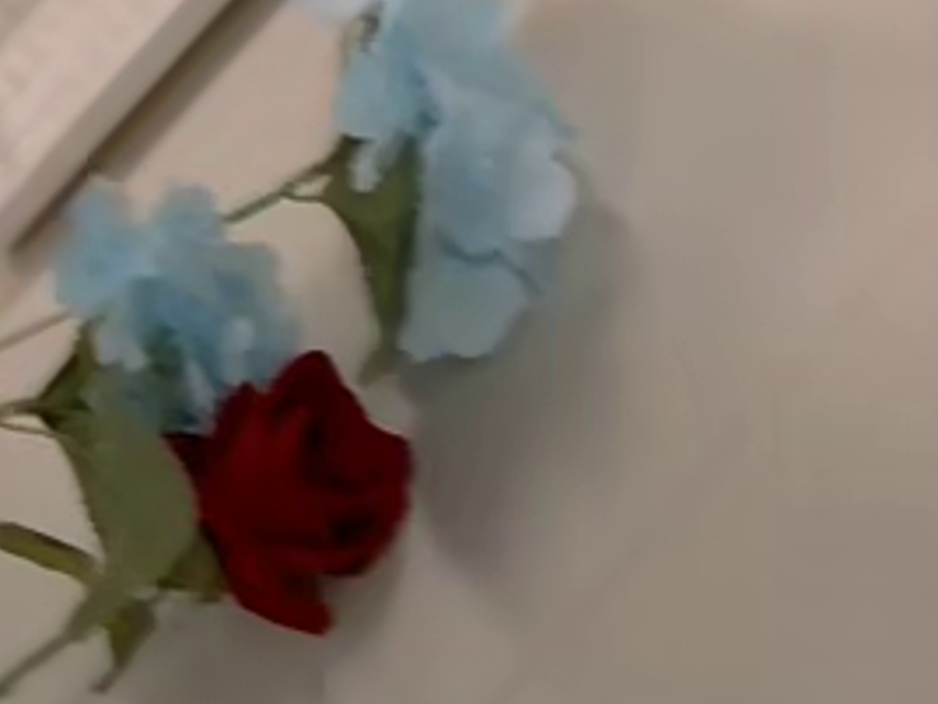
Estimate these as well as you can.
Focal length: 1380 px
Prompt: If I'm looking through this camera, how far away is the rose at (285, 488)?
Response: Looks like 454 mm.

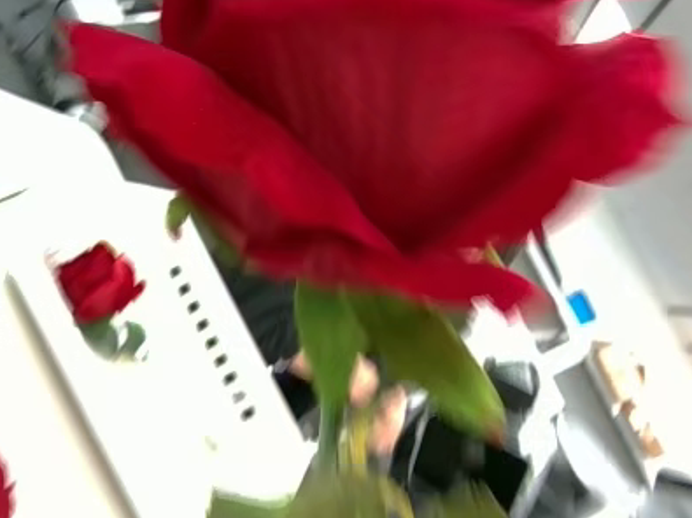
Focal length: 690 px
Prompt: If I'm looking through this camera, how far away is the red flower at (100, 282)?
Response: Looks like 670 mm.

